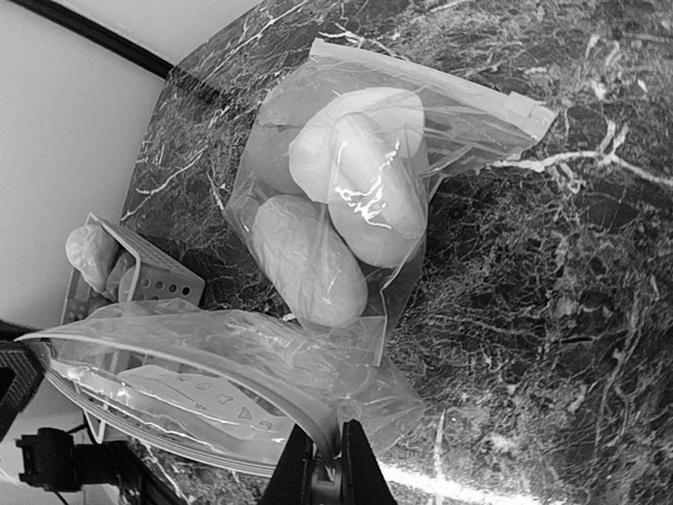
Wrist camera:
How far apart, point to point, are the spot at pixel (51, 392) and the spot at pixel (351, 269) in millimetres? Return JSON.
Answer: {"result_mm": 677}
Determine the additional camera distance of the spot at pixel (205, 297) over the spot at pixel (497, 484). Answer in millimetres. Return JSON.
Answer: {"result_mm": 199}
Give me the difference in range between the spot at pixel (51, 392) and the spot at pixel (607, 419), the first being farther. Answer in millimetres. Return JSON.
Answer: {"result_mm": 383}
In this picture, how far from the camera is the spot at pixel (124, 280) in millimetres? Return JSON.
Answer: {"result_mm": 325}
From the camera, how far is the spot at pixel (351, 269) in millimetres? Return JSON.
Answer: {"result_mm": 196}
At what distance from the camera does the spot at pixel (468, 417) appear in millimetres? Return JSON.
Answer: {"result_mm": 176}
